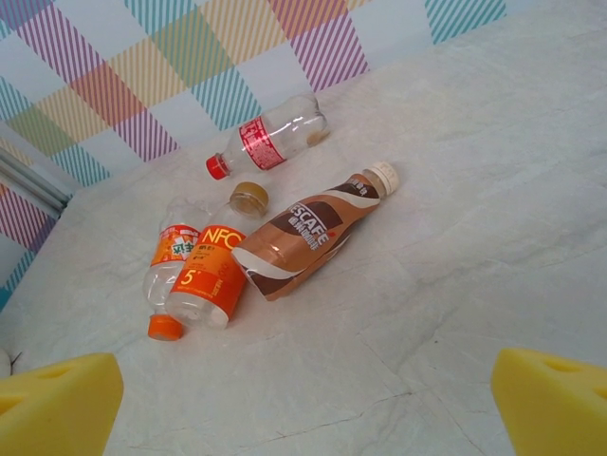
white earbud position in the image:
not visible
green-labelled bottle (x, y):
no green-labelled bottle visible
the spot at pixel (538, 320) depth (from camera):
237 mm
